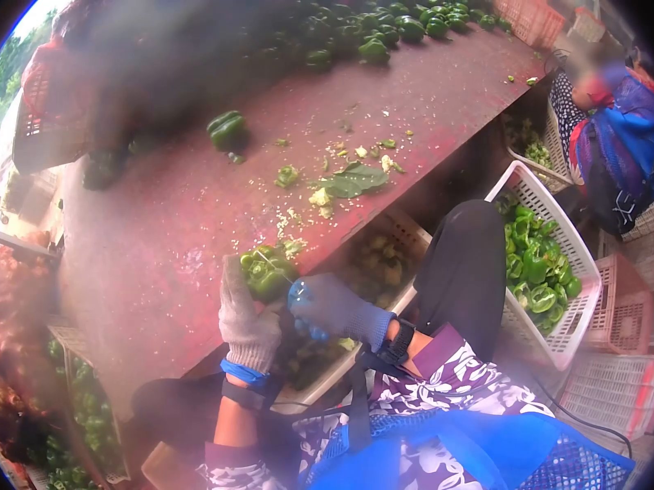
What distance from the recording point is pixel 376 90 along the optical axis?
524mm

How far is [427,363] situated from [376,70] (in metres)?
0.669

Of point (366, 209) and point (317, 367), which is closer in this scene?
point (366, 209)

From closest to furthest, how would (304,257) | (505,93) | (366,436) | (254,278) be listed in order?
(366,436)
(254,278)
(304,257)
(505,93)

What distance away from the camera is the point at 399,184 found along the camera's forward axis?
447 mm

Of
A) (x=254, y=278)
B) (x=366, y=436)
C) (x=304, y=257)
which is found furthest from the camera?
(x=304, y=257)

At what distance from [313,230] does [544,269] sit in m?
0.592

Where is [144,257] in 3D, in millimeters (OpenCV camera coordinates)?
(-415, 22, 463)

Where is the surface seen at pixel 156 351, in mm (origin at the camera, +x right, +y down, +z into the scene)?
(-354, 216, 399)

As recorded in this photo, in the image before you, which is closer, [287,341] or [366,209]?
[366,209]

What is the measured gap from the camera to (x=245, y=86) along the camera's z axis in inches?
21.40

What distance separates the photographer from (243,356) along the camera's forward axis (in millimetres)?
297

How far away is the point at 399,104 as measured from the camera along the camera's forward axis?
0.502 meters

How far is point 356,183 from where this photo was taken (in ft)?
1.474

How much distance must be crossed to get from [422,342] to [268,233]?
0.315 m

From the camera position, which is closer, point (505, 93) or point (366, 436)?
point (366, 436)

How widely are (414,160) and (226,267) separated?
1.274 feet

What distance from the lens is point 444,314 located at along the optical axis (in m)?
0.316

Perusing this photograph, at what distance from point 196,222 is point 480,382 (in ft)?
1.873

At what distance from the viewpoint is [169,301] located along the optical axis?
430 mm

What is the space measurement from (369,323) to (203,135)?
0.575 meters

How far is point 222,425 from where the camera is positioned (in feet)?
0.856

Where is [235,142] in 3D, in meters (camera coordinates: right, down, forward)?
(-0.193, -0.221, 0.484)
